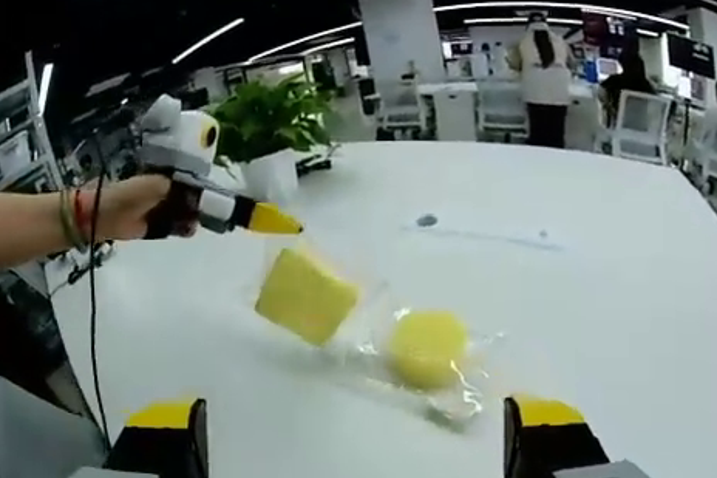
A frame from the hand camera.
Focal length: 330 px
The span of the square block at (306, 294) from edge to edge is 3.5 inches.
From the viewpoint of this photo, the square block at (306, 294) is 12.4 inches away.
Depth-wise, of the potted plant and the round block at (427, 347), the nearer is the round block.
